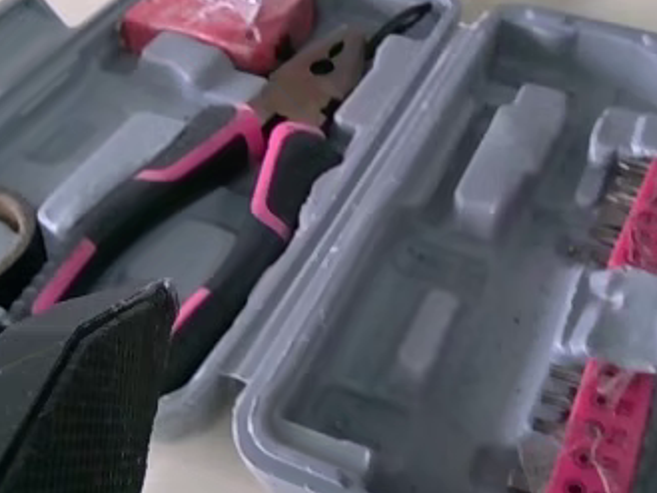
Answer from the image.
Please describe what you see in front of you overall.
An open grey plastic tool case lies on a pale surface, with black and pink pliers in its left half and pink holders of small metal bits along the right side. Part of a dark roll shows at the left edge, and a red item in clear wrapping sits near the top. A black gripper part juts into the lower left corner.

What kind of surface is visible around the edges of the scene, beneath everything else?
A pale, off-white surface

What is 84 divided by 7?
84 divided by 7 is 12.

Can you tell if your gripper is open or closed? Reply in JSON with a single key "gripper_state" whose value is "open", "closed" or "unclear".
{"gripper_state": "unclear"}

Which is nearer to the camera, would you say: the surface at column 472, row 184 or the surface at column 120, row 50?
The surface at column 472, row 184

